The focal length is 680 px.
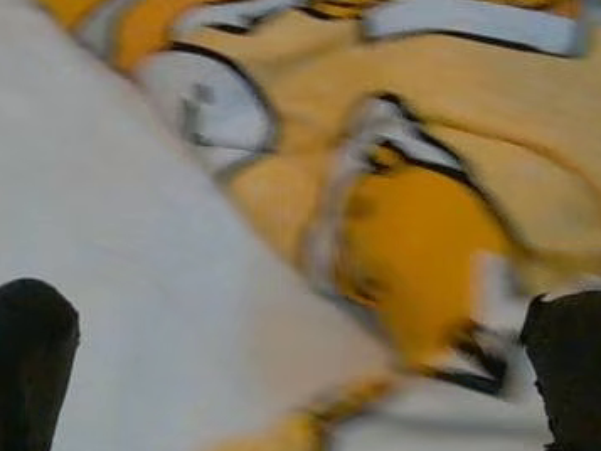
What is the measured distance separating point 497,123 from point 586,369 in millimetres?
227

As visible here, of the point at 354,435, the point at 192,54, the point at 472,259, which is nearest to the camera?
the point at 354,435

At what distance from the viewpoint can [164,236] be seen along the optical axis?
34.3cm

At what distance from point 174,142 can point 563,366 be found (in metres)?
0.33

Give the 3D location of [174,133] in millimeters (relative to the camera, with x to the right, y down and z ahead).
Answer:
(-75, -53, 401)

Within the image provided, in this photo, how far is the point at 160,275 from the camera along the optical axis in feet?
1.06

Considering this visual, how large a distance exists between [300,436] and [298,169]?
167 millimetres

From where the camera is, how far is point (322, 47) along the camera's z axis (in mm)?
384

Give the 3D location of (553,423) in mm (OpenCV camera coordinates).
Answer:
(35, 28, 97)

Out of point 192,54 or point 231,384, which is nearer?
point 231,384

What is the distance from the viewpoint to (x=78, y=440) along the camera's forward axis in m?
0.26

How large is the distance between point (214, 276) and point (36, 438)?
0.25 metres

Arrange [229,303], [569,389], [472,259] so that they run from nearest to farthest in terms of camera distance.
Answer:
1. [569,389]
2. [472,259]
3. [229,303]

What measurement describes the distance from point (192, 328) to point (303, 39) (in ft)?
0.59

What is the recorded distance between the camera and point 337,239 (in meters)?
0.30

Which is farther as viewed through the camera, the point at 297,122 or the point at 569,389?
the point at 297,122

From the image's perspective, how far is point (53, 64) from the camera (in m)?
0.46

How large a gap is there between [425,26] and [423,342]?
20.0 cm

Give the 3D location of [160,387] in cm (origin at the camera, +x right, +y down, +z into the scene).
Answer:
(-5.8, 6.8, 27.9)

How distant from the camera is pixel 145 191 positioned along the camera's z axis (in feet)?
1.20

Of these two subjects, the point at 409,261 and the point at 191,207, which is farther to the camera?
the point at 191,207

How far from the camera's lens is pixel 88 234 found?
1.119 ft

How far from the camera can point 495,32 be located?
0.38 meters
